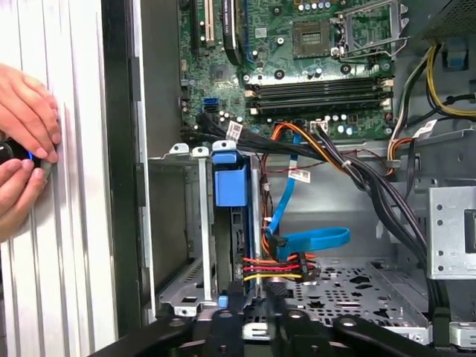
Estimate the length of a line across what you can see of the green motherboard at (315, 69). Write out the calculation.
True size ≈ 24.6 cm
Edge pixels: (181, 69), (393, 69)
Size in pixels = 393 - 181 = 212 px
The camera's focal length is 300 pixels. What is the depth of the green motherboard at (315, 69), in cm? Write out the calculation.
Distance = focal length · true size / size in pixels = 300 · 24.6 / 212 = 34.8 cm
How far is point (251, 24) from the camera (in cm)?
35.2
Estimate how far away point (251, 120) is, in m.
0.35
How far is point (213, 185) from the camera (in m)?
0.22
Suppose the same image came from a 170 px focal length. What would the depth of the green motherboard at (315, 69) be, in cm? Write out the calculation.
Distance = focal length · true size / size in pixels = 170 · 24.6 / 212 = 19.7 cm
